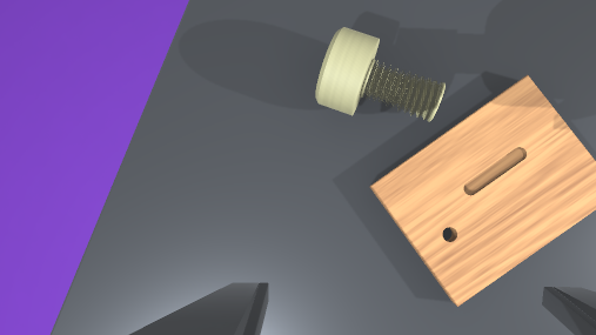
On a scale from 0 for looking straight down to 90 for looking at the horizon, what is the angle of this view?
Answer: 8 deg.
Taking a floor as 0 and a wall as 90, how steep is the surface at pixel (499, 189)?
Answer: 0 deg.
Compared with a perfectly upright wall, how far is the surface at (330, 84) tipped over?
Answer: 50 deg.
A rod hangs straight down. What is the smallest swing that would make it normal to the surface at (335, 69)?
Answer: 19 deg.
